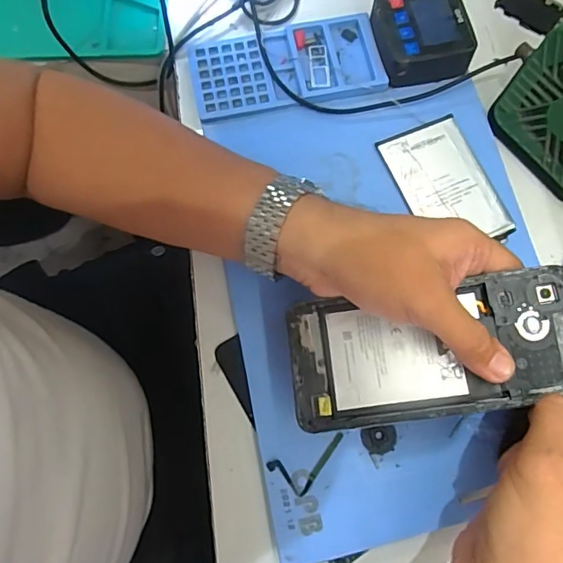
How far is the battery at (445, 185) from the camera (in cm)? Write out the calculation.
Opposite edges: (433, 122), (501, 240)
Real size ≈ 10.2 cm
Size in pixels = √((501 − 433)² + (240 − 122)²) = 136 px
Focal length ≈ 510 px
Depth = focal length × real size / size in pixels = 510 × 10.2 / 136 = 38.2 cm
